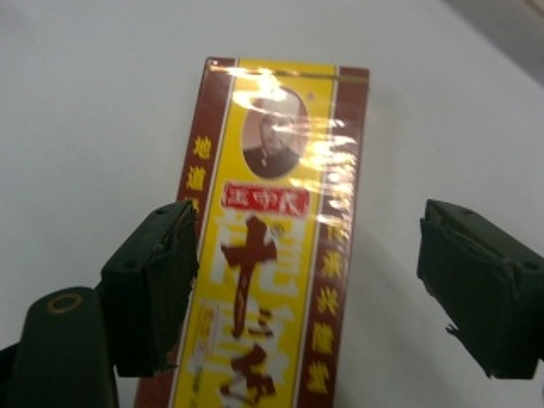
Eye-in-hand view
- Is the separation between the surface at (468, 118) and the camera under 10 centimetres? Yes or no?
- no
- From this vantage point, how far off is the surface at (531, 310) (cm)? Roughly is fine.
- 6 centimetres
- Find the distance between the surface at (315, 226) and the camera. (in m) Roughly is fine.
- 0.12 metres
